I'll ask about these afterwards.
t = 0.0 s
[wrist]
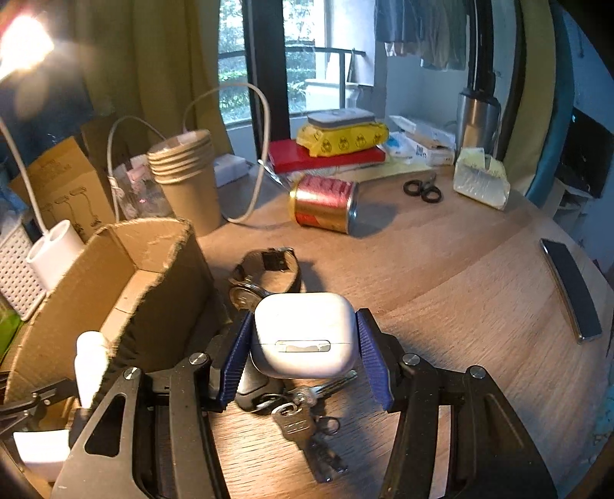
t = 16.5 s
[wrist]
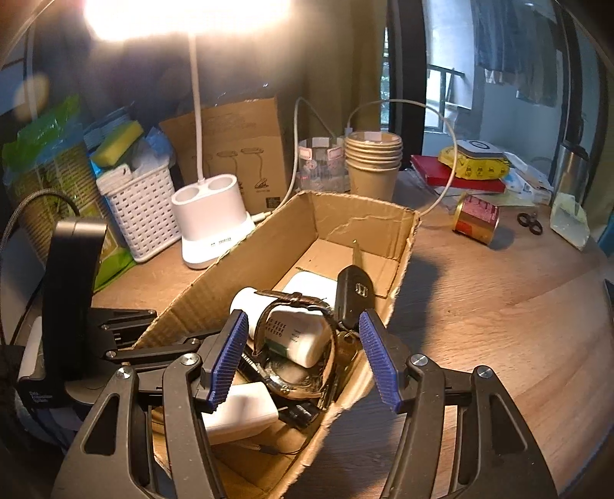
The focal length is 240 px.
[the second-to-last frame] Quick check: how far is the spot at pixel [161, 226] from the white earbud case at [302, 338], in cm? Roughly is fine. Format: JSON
{"result_cm": 15}
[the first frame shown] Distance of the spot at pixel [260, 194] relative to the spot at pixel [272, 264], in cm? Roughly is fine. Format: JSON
{"result_cm": 15}
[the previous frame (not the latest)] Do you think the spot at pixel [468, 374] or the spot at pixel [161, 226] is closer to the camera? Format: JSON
{"result": "spot at pixel [468, 374]"}
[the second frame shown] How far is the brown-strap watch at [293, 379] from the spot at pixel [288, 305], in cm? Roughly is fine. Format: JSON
{"result_cm": 5}
